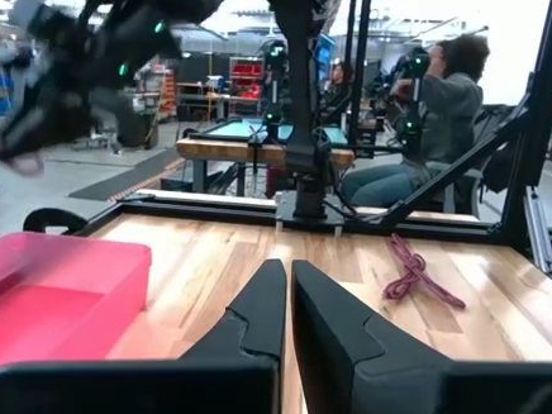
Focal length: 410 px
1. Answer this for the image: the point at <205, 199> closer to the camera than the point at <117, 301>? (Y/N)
N.
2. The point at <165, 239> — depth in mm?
660 mm.
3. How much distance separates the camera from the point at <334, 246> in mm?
676 mm.
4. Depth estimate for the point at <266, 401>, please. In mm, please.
36 mm.
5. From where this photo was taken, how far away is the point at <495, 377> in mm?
36 mm.
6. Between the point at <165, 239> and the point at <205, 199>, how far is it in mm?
201 mm.
